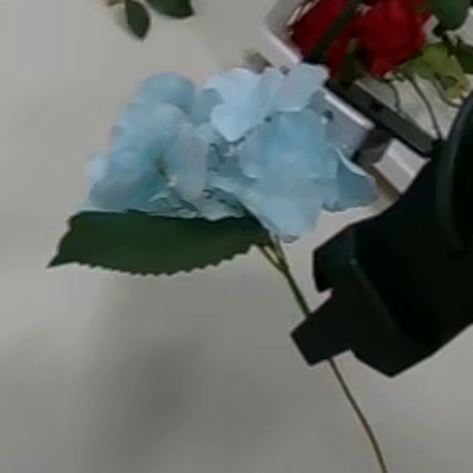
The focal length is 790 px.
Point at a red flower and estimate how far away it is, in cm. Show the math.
Pixel: (386, 36)
Edge pixels: (359, 52), (418, 15)
Size in the image = sqrt((418 - 359)^2 + (52 - 15)^2) = 70 px
True size: about 7.1 cm
Depth = focal length * true size / size in the image = 790 * 7.1 / 70 = 80.1 cm
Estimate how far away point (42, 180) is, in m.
0.537
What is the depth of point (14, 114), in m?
0.560
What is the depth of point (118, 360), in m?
0.480
